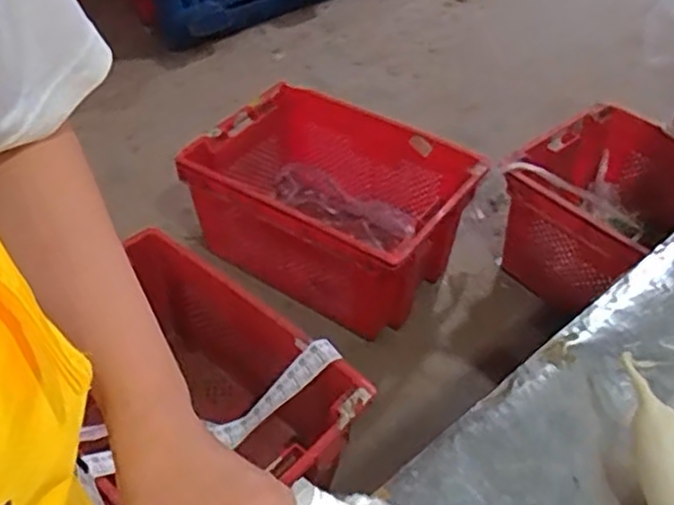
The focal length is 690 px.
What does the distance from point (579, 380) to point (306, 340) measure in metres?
0.724

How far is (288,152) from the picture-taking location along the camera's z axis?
199.1 centimetres

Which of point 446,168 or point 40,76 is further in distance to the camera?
point 446,168

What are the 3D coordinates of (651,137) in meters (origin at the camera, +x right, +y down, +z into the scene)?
(0.836, -0.306, 1.888)

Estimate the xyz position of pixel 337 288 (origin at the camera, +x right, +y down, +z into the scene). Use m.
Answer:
(0.002, 0.090, 1.717)

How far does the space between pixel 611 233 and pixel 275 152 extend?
929mm

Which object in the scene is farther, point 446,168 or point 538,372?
point 446,168

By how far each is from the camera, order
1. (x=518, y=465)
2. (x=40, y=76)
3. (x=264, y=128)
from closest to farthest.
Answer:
(x=40, y=76), (x=518, y=465), (x=264, y=128)

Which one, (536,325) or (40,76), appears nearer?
(40,76)

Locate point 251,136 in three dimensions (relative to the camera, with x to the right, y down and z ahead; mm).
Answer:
(-242, -326, 1946)

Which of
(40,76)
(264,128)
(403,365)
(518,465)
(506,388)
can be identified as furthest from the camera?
(264,128)

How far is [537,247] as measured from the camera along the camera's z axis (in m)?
1.779

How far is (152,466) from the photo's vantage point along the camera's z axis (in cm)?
32.1

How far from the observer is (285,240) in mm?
1786

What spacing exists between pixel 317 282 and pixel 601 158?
892 millimetres

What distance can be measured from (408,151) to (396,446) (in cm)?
74.9

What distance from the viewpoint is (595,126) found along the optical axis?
77.33 inches

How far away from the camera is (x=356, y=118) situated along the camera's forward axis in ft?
6.312

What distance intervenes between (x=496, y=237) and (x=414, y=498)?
1.508 metres

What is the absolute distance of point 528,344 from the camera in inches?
72.78

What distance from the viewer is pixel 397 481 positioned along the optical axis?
55.8 centimetres

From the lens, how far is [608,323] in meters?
0.699

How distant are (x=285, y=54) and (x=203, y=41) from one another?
33.6 centimetres
